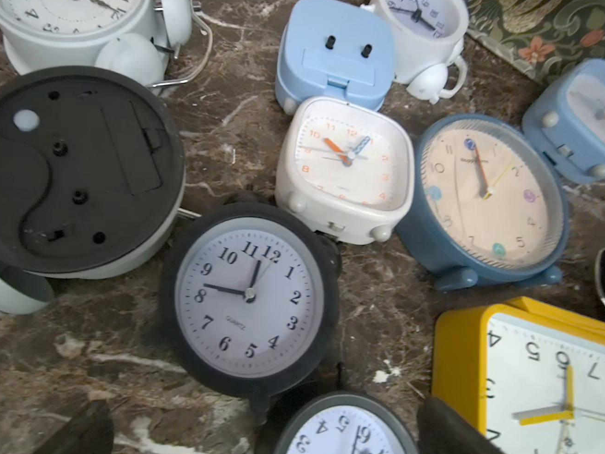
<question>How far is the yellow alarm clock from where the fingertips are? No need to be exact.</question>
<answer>23 centimeters.</answer>
